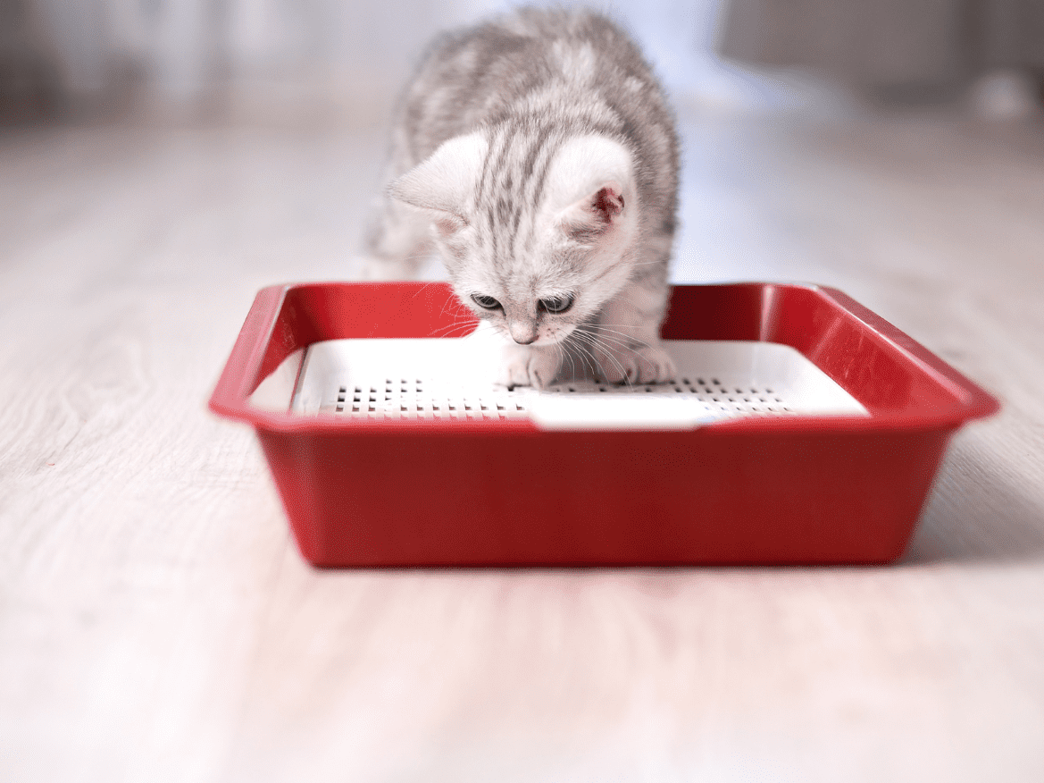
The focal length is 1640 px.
longest dimension the red plastic litter box
(A) 112.4 centimetres
(B) 60.3 centimetres
(C) 32.3 centimetres

C

The white sifting insert — how long is it?
(A) 52.0 centimetres
(B) 31.6 centimetres

B

Please tell me the depth of the white sifting insert as seen from the camera.
(A) 80.2 centimetres
(B) 112.9 centimetres

A

camera to the red plastic litter box distance pls
(A) 40.7 centimetres
(B) 66.6 centimetres

B

